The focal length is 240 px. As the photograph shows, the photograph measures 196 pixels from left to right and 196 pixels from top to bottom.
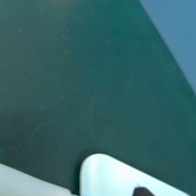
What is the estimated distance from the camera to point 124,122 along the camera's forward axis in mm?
237

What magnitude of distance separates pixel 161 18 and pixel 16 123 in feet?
0.842

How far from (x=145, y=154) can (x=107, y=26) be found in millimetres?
138

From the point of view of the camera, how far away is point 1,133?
0.172 meters

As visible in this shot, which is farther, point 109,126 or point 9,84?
point 109,126

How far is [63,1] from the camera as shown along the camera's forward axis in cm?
27.5

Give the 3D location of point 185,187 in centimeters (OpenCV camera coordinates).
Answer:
(6.5, 6.6, 23.7)

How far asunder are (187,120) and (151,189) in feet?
0.341

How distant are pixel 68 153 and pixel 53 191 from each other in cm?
3.7

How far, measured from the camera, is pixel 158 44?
321mm

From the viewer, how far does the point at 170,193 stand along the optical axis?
199 mm

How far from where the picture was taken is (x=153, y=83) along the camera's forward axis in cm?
28.1

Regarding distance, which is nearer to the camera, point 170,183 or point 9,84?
point 9,84

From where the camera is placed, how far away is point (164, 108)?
0.272 m

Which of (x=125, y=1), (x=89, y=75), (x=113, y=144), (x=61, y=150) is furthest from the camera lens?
(x=125, y=1)

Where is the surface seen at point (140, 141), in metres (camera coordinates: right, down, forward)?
(0.033, 0.033, 0.236)

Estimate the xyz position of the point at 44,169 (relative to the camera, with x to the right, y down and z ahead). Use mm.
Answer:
(-40, 48, 178)

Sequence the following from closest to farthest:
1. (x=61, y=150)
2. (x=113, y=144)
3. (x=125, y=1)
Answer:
(x=61, y=150)
(x=113, y=144)
(x=125, y=1)

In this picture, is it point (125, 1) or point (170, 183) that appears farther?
point (125, 1)

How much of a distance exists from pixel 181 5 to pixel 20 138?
11.21 inches

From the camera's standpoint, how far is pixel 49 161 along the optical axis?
0.183 meters

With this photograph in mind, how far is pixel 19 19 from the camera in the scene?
9.02 inches

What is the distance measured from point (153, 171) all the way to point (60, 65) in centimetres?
11.3
